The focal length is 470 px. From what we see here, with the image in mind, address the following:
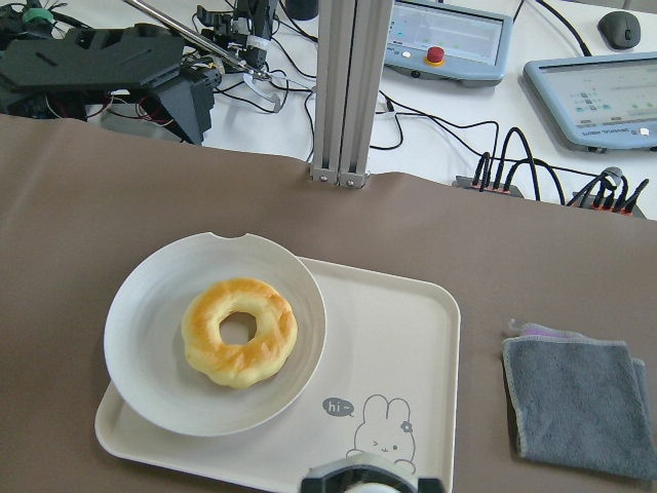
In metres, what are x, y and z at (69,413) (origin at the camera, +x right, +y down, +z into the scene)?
(-0.229, 0.148, 0.416)

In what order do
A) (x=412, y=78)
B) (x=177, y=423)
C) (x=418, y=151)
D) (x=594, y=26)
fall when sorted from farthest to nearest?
(x=594, y=26) > (x=412, y=78) > (x=418, y=151) > (x=177, y=423)

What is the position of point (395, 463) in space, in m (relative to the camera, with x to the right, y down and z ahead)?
(0.056, 0.187, 0.405)

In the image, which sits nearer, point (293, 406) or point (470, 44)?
point (293, 406)

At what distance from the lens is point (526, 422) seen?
0.420 m

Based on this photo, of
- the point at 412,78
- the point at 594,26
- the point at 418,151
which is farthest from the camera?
the point at 594,26

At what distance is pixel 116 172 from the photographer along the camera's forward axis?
0.571 metres

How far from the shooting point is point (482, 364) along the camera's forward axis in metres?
0.460

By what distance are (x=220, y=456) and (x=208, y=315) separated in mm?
120

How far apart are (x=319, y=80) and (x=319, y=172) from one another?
0.127 meters

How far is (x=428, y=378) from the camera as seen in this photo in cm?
44.7

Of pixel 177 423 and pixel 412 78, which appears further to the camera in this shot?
pixel 412 78

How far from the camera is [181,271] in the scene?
47.8 centimetres

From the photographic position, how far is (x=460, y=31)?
90.1 cm

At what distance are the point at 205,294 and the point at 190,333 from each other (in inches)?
1.57

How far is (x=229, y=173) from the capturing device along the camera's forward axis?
0.577m

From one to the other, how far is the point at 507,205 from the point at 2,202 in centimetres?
58.6

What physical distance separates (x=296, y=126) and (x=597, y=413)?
578 millimetres

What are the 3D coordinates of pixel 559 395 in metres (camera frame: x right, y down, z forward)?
(0.212, 0.139, 0.436)

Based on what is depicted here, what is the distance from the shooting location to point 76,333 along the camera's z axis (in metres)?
0.458

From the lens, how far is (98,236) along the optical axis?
52.0 cm

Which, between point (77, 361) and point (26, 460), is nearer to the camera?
point (26, 460)

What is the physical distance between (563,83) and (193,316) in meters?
0.750
